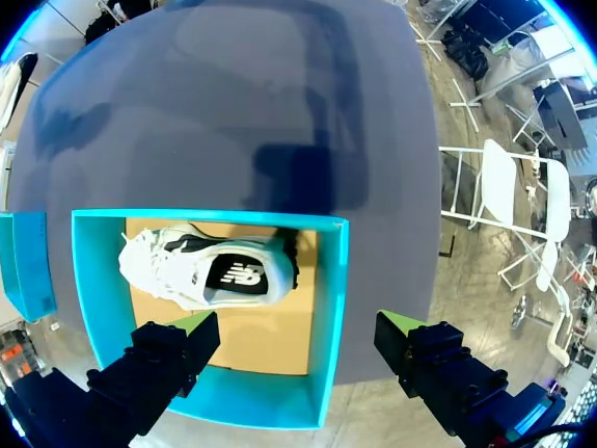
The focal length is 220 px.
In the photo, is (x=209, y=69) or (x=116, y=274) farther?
(x=209, y=69)

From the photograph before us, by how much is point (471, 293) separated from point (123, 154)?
202.3cm

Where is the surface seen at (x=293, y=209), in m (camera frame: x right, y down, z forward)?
(-0.008, -0.023, 0.341)

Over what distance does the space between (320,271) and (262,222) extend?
0.135m

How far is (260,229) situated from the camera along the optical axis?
0.334 meters

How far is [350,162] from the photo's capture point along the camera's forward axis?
34.5 cm

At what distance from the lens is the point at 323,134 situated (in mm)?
341

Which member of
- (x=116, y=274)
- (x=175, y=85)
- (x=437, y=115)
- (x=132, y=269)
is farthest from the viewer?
(x=437, y=115)

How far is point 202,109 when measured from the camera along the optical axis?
1.076ft

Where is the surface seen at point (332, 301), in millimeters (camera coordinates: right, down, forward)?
(37, 83, 222)

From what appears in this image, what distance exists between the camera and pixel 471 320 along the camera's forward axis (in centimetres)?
124.3

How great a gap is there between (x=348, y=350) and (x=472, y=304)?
1601 millimetres

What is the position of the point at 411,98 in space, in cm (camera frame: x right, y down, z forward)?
(22.8, -25.6, 34.9)

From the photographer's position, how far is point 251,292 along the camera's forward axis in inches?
10.46

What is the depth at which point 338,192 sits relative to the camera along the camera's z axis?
0.345 metres

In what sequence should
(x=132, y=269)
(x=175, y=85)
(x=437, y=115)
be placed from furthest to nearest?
(x=437, y=115) → (x=175, y=85) → (x=132, y=269)

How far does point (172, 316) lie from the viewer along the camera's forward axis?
0.328 meters

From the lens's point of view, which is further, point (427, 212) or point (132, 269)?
point (427, 212)

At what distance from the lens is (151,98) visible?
32.0 centimetres

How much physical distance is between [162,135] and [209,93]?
0.116m

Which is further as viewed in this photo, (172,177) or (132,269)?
(172,177)

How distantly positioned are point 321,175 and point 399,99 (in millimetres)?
232

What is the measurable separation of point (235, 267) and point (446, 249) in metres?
1.393
